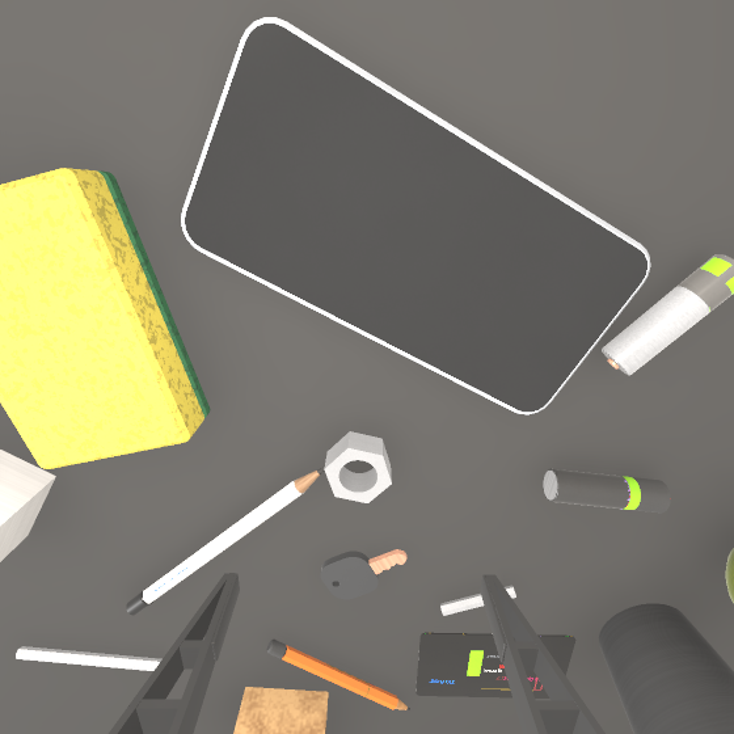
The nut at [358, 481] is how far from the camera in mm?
191 mm

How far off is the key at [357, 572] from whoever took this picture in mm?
215 mm

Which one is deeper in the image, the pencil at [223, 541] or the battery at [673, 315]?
the pencil

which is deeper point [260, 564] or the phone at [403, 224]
point [260, 564]

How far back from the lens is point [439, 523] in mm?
207 mm

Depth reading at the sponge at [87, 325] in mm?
145 mm

